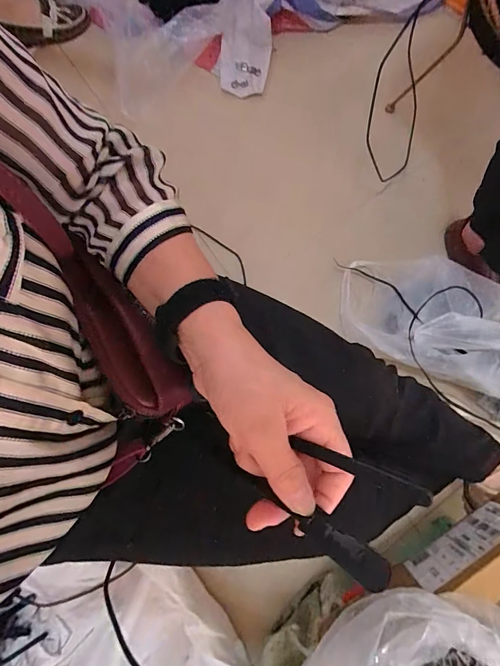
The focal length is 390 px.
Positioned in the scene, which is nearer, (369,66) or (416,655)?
(416,655)

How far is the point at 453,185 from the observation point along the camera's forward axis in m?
1.00

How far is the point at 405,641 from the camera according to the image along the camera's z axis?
0.36m

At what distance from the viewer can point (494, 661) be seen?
32.9 cm

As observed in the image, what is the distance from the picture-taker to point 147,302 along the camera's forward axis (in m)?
0.30

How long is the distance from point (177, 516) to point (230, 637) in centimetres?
38.4

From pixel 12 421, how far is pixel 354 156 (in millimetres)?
1155

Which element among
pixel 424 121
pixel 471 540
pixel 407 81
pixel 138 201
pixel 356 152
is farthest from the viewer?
pixel 356 152

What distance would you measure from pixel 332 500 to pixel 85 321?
218mm

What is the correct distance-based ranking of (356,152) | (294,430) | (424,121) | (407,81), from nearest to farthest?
(294,430) → (407,81) → (424,121) → (356,152)

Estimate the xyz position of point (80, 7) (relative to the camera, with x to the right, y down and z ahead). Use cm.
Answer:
(-40.1, -77.4, 90.0)

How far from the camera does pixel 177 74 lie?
92.0cm

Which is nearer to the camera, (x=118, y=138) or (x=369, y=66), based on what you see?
(x=118, y=138)

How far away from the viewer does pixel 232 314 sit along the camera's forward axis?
25.8 centimetres

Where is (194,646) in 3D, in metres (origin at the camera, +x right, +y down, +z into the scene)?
(-0.089, 0.507, 0.662)

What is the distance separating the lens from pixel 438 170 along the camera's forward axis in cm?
101.8

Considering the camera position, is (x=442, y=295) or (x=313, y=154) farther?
(x=313, y=154)

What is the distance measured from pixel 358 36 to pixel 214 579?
1.18 meters

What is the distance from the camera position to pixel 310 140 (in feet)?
3.77

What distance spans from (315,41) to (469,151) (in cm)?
46.5

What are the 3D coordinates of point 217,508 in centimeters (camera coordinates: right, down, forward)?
(-3.6, 19.8, 45.2)

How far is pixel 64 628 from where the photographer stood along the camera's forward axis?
0.64m

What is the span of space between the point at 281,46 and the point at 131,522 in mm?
1038
